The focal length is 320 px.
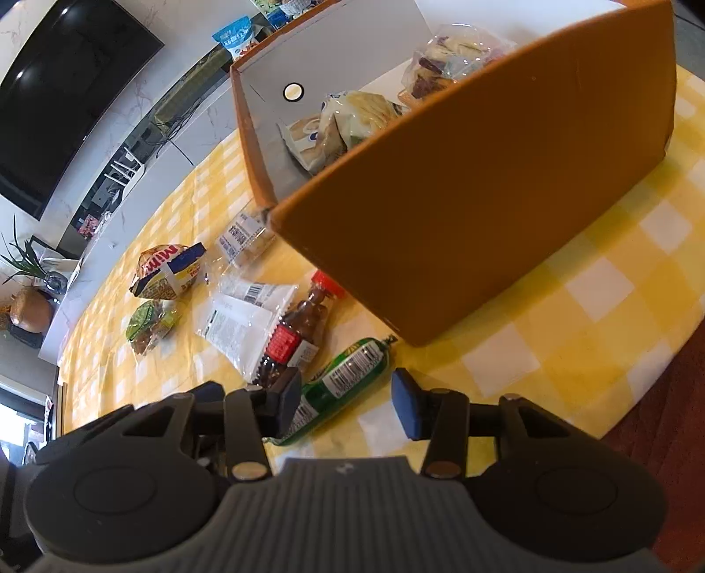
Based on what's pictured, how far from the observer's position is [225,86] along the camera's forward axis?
120.1cm

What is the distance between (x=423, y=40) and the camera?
284 mm

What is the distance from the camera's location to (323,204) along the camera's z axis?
0.276ft

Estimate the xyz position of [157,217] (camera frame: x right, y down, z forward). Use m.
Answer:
(-0.323, -0.135, 0.487)

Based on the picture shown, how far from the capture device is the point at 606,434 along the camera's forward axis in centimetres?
9.9

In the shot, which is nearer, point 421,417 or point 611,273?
point 421,417

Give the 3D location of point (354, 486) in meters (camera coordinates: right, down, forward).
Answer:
(0.001, 0.034, 0.053)

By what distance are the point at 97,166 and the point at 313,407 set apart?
6.212ft

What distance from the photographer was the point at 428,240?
0.108 meters

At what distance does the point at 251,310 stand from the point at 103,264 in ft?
5.878

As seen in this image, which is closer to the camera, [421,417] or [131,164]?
[421,417]

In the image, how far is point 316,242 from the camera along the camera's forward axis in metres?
0.093

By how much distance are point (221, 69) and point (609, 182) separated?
172.1 centimetres

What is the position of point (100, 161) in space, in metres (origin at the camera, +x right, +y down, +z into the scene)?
(-1.309, -0.721, 1.279)

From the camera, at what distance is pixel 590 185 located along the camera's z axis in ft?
0.380

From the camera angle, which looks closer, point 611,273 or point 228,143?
point 611,273

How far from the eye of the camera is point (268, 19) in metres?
1.118

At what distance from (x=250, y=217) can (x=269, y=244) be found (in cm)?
3.4

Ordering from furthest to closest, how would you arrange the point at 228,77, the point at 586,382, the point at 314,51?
the point at 228,77, the point at 314,51, the point at 586,382

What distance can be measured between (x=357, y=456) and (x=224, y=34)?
171.1cm

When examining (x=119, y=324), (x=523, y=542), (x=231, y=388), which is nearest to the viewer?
(x=523, y=542)

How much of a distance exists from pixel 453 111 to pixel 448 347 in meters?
0.112

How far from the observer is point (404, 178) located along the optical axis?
0.086m
